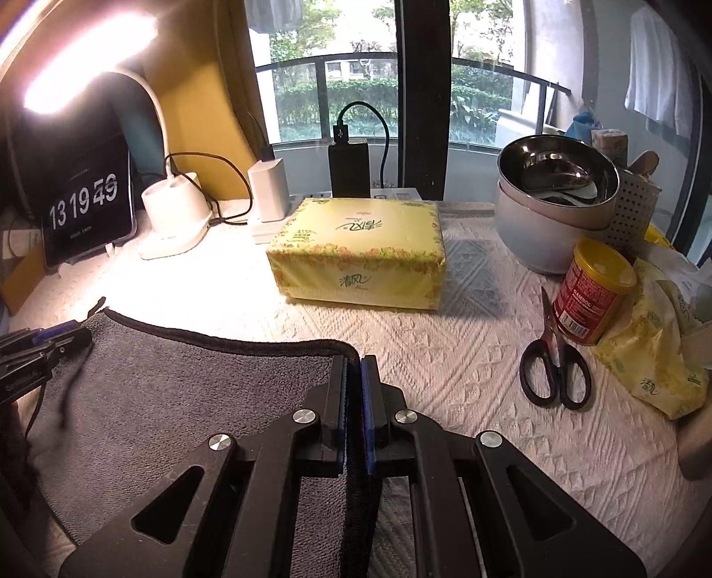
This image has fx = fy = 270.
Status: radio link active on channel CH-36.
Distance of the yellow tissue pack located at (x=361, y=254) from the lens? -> 17.1 cm
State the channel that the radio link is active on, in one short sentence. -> The radio link is active on channel CH-36.
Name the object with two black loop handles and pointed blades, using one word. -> Scissors
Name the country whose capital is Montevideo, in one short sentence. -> Montevideo is the capital of Uruguay.
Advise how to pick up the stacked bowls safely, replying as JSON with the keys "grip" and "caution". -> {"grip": "Support the stack from below or hold the outermost bowl firmly on both sides", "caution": "Keep it level and move slowly so the inner bowls do not slide out"}
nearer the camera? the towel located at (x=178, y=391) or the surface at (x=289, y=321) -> The towel located at (x=178, y=391)
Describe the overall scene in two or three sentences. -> A table with a pale textured cover stands by a window that looks out on greenery and a railing. Various household items are spread over it, including a lit lamp, a digital clock display, a yellow package, stacked bowls and a pair of scissors. A dark gripper reaches in from the bottom edge, over a grey cloth with a black border.
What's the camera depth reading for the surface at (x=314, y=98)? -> 161.9 cm
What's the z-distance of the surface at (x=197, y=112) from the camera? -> 22.8 cm
